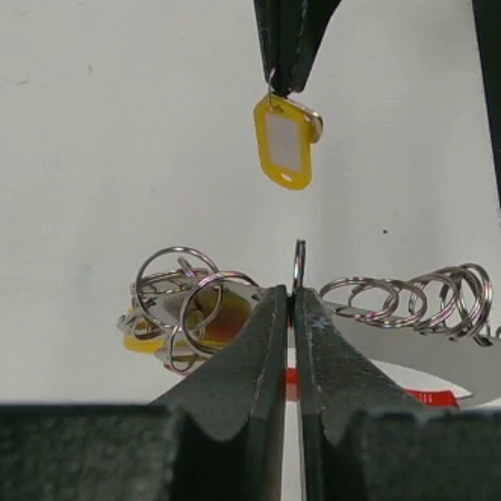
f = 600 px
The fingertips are 22.7 cm off the table.
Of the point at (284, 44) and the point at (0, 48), the point at (284, 44) is higher.
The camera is 36.3 cm above the table.
